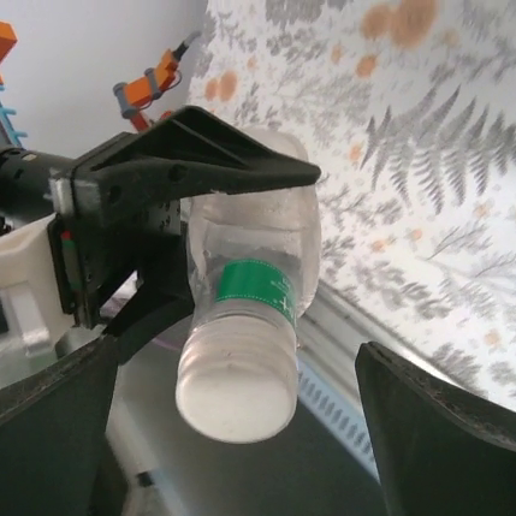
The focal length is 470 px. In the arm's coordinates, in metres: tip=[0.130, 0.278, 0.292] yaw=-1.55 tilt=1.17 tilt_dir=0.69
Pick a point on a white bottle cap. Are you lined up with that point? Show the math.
White bottle cap: at (236, 397)
Where the gripper would land if it went straight down: (234, 347)
Error right in the image: about 0.003 m
Error up in the image: about -0.015 m
Image right, in the arm's axes = (cos(yaw), sin(yaw)) = (cos(-1.55), sin(-1.55)) = (0.021, -1.000)
Image up, in the arm's axes = (-sin(yaw), cos(yaw)) = (1.000, 0.021)
Move = error right * image right + error up * image up = 0.003 * (0.021, -1.000) + (-0.015) * (1.000, 0.021) = (-0.015, -0.003) m
Goal = tip + move = (0.130, 0.278) + (-0.015, -0.003) = (0.115, 0.275) m
Distance to move = sqrt((-0.015)^2 + (-0.003)^2) = 0.015 m
Lined up (within 0.02 m)? 0.015 < 0.02, so yes
